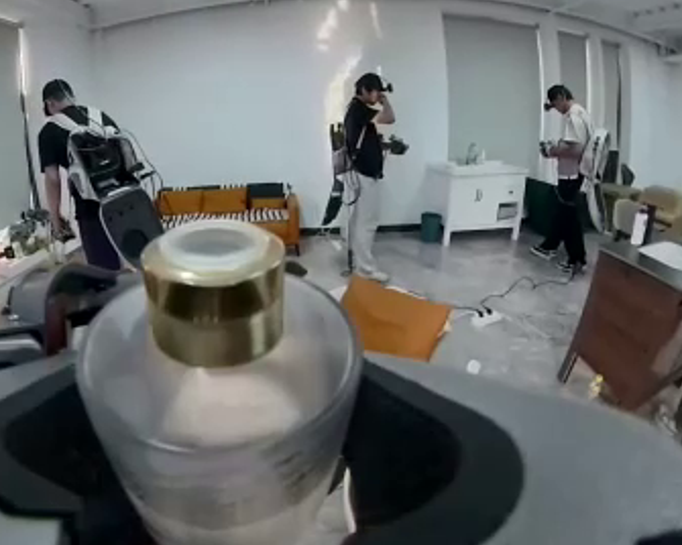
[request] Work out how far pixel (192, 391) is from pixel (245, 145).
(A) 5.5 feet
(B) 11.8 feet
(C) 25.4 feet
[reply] B
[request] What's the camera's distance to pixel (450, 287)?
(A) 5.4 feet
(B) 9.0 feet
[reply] B
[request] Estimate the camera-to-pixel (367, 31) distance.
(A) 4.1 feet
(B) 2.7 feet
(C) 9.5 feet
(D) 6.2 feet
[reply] C
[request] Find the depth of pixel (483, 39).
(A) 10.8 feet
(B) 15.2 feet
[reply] A
